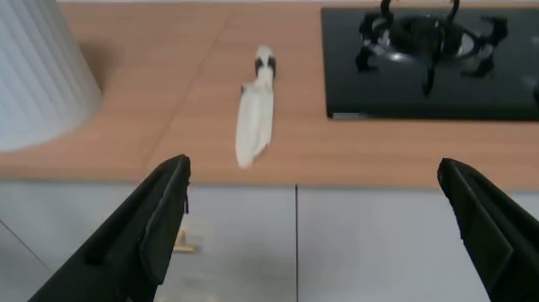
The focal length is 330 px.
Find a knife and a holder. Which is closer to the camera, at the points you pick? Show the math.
Knife: at (256, 108), depth ≈ 37.8 cm
Holder: at (23, 68), depth ≈ 32.8 cm
Compare the depths: 32.8 < 37.8
Closer: holder
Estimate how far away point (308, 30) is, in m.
0.580
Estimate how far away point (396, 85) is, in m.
0.431
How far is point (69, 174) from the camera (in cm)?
32.5
